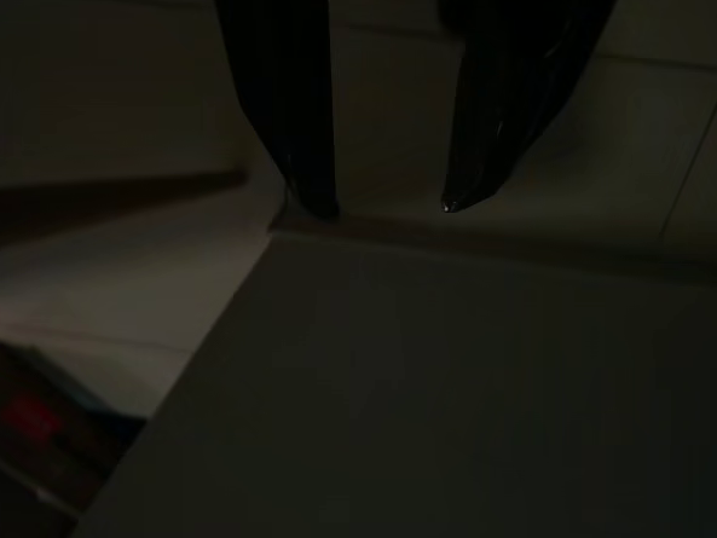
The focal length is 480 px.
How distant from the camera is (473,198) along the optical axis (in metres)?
0.096

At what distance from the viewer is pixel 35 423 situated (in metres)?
0.926

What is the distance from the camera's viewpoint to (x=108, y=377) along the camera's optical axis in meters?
0.953

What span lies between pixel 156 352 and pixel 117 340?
75 mm

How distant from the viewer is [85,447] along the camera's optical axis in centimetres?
96.4

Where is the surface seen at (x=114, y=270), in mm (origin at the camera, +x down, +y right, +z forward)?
(2, -424, 848)

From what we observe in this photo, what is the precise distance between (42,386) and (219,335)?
72.6cm

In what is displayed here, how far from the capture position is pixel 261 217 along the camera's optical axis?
779 millimetres

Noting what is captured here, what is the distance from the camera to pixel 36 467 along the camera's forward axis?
88.1 centimetres

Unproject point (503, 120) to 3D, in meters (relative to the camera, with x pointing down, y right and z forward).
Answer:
(-0.024, 0.023, 0.079)

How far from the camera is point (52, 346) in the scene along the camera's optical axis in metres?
0.936

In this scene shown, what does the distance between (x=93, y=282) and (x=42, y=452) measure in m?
0.344

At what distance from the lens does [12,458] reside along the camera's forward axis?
0.865 m

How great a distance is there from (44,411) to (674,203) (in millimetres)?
1172

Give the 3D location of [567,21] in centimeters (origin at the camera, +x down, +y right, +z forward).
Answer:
(-3.3, 2.8, 6.6)

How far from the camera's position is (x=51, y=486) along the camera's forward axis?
2.872ft
